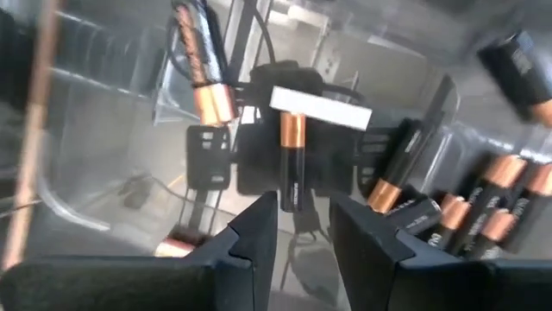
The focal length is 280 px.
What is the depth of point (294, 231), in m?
0.141
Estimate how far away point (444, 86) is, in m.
0.123
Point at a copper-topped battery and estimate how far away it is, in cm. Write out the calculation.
Position in the image: (506, 168)
Opposite edges: (495, 184), (514, 155)
Size in pixels = sqrt((514 - 495)^2 + (184 - 155)^2) = 35 px
Real size: about 1.4 cm
Distance from the camera = focal length * real size / size in pixels = 280 * 1.4 / 35 = 11.2 cm
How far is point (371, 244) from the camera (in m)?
0.069
